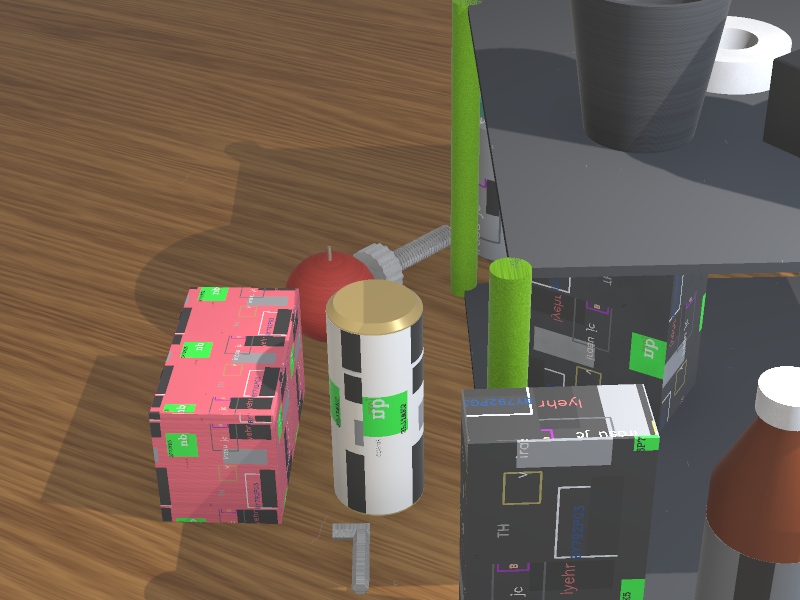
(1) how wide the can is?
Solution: 52 mm
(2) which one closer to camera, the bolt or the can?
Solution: the can
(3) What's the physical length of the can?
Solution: 139 mm
